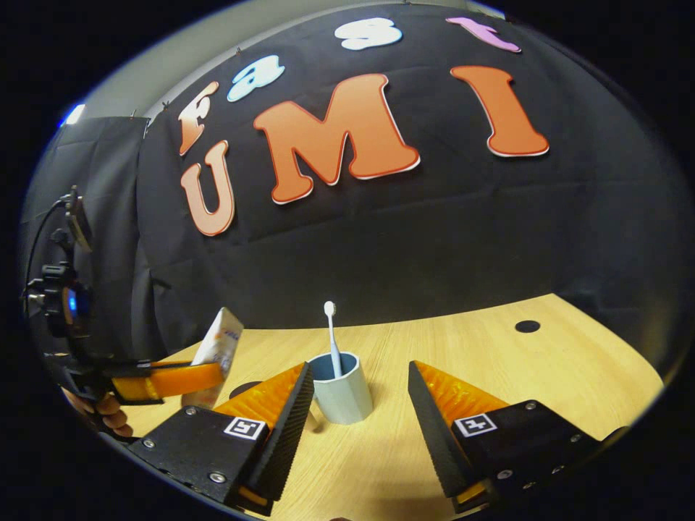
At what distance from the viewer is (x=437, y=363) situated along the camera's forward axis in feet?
1.153

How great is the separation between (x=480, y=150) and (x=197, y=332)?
117.4 cm

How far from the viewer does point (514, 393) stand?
20.3cm

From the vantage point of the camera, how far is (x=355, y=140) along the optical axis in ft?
1.545

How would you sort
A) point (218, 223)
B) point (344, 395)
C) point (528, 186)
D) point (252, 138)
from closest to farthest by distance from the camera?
point (344, 395) < point (528, 186) < point (252, 138) < point (218, 223)

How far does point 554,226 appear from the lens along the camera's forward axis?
38.0 cm

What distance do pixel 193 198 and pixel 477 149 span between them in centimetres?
89.9

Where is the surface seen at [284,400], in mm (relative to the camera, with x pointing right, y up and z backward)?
(-32, -78, -94)

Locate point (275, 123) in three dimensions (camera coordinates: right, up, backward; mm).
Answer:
(-200, 427, -513)

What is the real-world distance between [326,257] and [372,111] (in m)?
0.431

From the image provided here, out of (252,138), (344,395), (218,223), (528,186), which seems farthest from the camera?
(218,223)

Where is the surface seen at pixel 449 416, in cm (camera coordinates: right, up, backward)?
(4.3, -7.6, -7.2)

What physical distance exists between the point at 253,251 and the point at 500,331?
69.0 cm

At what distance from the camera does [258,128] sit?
0.534 metres

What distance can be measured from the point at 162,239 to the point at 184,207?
6.79 inches

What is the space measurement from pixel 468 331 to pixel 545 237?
0.314m

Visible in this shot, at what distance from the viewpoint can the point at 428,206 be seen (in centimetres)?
47.6

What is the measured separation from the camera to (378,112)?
17.01 inches

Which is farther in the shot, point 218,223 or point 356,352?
point 218,223

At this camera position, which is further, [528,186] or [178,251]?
[178,251]

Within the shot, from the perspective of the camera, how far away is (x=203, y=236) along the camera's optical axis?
0.731 meters

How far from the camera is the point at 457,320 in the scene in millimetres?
496
